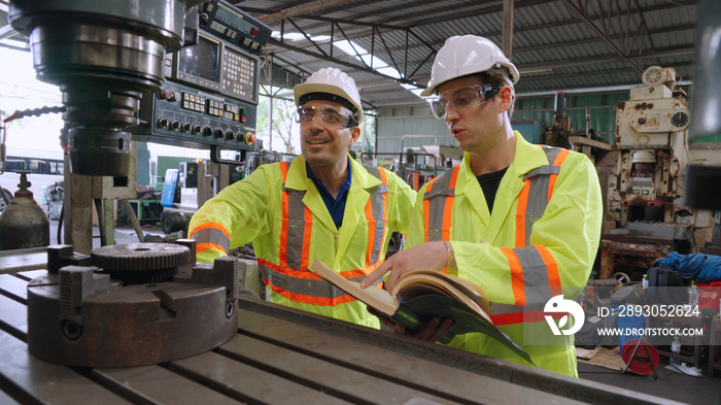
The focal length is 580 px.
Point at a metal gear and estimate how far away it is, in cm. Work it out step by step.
Position in the image: (140, 261)
Edge pixels: (92, 262), (187, 261)
Size in the image = sqrt((187 - 92)**2 + (262 - 261)**2) = 95 px
Real size ~ 17.3 cm
Depth = focal length * real size / size in the image = 580 * 17.3 / 95 = 105.6 cm
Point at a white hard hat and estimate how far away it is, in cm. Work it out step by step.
Position in the image: (468, 61)
Edge pixels: (431, 69), (505, 56)
Size in the image = sqrt((505 - 431)**2 + (69 - 56)**2) = 75 px
Real size ~ 20.8 cm
Depth = focal length * real size / size in the image = 580 * 20.8 / 75 = 160.9 cm
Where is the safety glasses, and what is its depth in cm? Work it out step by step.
Position in the image: (462, 99)
Edge pixels: (431, 108), (502, 87)
Size in the image = sqrt((502 - 431)**2 + (108 - 87)**2) = 74 px
Real size ~ 20.7 cm
Depth = focal length * real size / size in the image = 580 * 20.7 / 74 = 162.2 cm
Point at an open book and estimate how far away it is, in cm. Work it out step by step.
Position in the image: (427, 303)
Edge pixels: (310, 270), (533, 363)
Size in the image = sqrt((533 - 310)**2 + (363 - 270)**2) = 242 px
Real size ~ 46.3 cm
Depth = focal length * real size / size in the image = 580 * 46.3 / 242 = 111.0 cm
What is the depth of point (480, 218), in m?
1.560
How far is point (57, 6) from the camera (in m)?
0.940
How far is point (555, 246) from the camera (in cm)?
126.8
